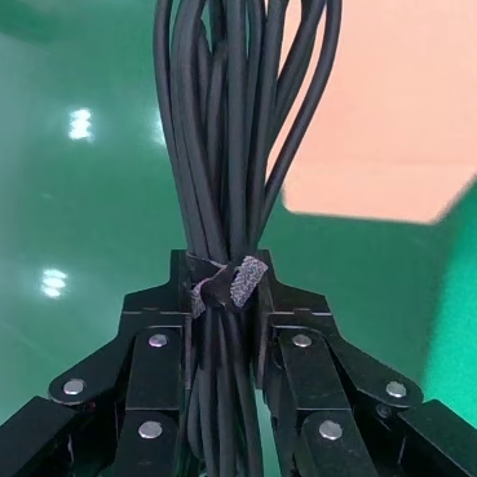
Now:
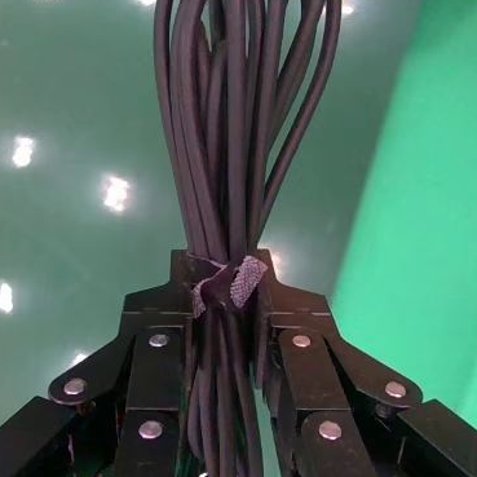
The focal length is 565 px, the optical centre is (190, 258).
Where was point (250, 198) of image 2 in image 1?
on the gripper
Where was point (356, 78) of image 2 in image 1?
[404, 279]
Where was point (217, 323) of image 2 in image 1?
moved
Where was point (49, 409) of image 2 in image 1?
on the gripper
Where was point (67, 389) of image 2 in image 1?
on the gripper
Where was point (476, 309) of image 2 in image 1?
out of view
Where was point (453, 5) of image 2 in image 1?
out of view
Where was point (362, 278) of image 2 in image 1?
hidden
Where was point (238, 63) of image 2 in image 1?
moved
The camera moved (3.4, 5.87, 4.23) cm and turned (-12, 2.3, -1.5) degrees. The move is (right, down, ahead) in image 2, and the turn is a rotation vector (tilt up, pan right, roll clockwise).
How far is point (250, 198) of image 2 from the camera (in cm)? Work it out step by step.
Same point in image 1: it moves with the camera, so can't triangulate
Estimated depth ~ 14.8 cm
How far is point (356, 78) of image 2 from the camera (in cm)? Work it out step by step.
Same point in image 1: (404, 279)
Lens distortion: small
Corrected for the turn = (404, 279) rotated by (12, -2.3, 1.5) degrees = (382, 166)
Parallax in y = 166 - 78 = 88 px
Pixels from centre = 166 - 258 = -92 px
Depth = (focal length * move down - pixels from centre * move ahead) / parallax = (565 * 5.87 - (-92) * 4.23) / 88 = (3316.55 - (-389.16)) / 88 = 3705.71 / 88 = 42.1 cm
